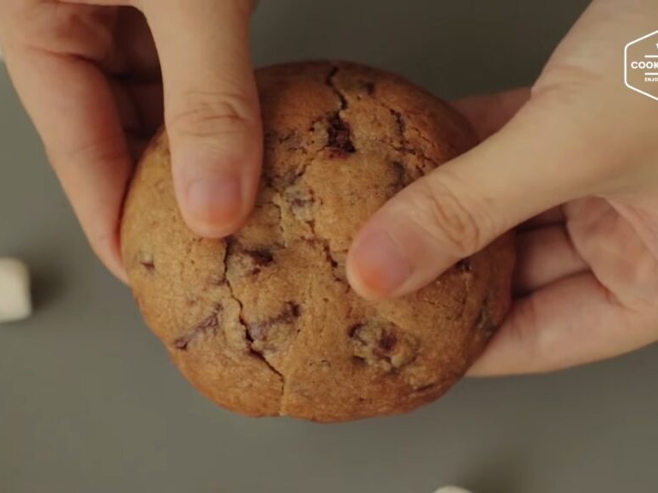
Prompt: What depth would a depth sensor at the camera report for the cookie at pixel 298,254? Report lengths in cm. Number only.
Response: 29.6

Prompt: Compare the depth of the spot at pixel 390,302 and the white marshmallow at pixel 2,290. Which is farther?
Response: white marshmallow at pixel 2,290

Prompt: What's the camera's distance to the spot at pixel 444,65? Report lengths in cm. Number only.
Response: 39.4

